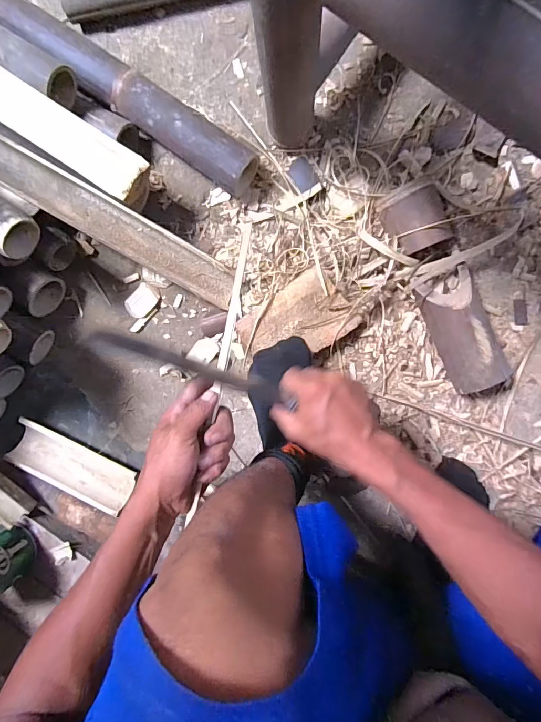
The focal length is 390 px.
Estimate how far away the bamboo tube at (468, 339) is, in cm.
57.0
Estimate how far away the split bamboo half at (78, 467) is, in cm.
70.0
